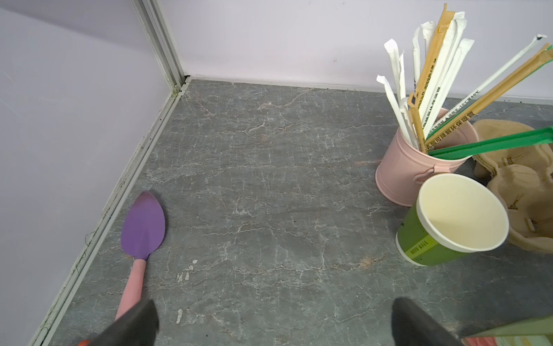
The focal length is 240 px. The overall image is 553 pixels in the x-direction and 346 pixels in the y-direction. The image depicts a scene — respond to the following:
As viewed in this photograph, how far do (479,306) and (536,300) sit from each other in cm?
7.5

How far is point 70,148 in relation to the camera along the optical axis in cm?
39.0

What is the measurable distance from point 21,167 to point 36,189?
1.42 inches

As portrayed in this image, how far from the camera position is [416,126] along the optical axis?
33.9 cm

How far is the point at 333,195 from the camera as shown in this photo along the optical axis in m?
0.410

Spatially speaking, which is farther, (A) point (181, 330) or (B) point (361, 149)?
(B) point (361, 149)

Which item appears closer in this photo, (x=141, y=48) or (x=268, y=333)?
(x=268, y=333)

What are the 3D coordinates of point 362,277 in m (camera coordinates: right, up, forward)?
(0.121, -0.139, 0.338)

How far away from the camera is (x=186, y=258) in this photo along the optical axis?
1.183 ft

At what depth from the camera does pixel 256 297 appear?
0.328 meters

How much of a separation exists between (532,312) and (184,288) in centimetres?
46.0

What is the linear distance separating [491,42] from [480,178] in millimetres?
259

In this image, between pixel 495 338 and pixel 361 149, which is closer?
pixel 495 338

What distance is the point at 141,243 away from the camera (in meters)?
0.371

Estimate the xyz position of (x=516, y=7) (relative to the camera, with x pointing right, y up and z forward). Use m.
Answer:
(0.414, 0.266, 0.431)

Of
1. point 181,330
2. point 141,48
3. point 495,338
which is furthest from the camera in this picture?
point 141,48

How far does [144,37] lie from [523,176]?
28.39 inches

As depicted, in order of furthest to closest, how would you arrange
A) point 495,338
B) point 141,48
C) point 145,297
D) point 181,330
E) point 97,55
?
point 141,48, point 97,55, point 145,297, point 181,330, point 495,338

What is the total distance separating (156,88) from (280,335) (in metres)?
0.561

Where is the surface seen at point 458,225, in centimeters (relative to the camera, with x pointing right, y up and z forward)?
(23.8, -6.5, 31.8)

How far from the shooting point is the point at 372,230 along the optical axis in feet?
1.228

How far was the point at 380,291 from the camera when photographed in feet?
1.075

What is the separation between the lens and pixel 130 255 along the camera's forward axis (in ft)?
1.200
